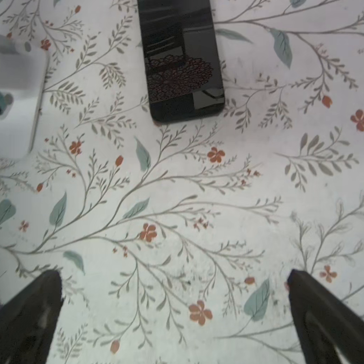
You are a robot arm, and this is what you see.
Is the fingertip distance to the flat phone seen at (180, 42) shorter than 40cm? yes
